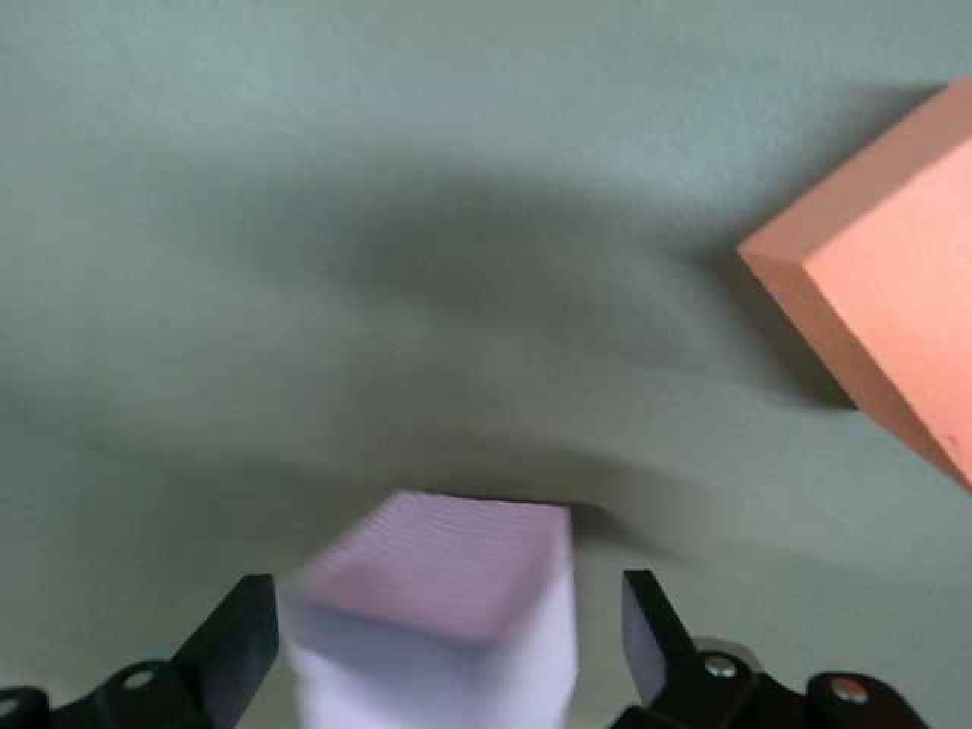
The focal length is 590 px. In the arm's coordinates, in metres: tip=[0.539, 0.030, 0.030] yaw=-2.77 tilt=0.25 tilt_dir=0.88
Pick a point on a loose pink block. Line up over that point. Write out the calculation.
Loose pink block: at (441, 608)
Going straight down, the gripper lands at: (451, 580)
Error right in the picture: about 0.005 m
Error up in the picture: about 0.011 m, after correcting for the viewing angle (in raw pixels, the point is below the landing spot)
Picture right, in the arm's axes = (cos(yaw), sin(yaw)) = (cos(-2.77), sin(-2.77)) = (-0.932, -0.363)
Picture up, in the arm's axes = (-sin(yaw), cos(yaw)) = (0.363, -0.932)
Move = error right * picture right + error up * picture up = 0.005 * (-0.932, -0.363) + 0.011 * (0.363, -0.932) = (-0.001, -0.012) m
Goal = tip + move = (0.539, 0.030) + (-0.001, -0.012) = (0.538, 0.018) m
Length of the move = sqrt((-0.001)^2 + (-0.012)^2) = 0.012 m
Lined up to begin with (within 0.02 m)? 0.012 < 0.02, so yes
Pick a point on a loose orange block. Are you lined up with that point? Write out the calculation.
Loose orange block: at (889, 304)
Going straight down, the gripper lands at: (451, 580)
Error right in the picture: about 0.088 m
Error up in the picture: about 0.083 m
Picture right, in the arm's axes = (cos(yaw), sin(yaw)) = (cos(-2.77), sin(-2.77)) = (-0.932, -0.363)
Picture up, in the arm's axes = (-sin(yaw), cos(yaw)) = (0.363, -0.932)
Move = error right * picture right + error up * picture up = 0.088 * (-0.932, -0.363) + 0.083 * (0.363, -0.932) = (-0.052, -0.109) m
Goal = tip + move = (0.539, 0.030) + (-0.052, -0.109) = (0.487, -0.079) m
Length of the move = sqrt((-0.052)^2 + (-0.109)^2) = 0.121 m
Lined up (within 0.02 m)? 0.121 >= 0.02, so no
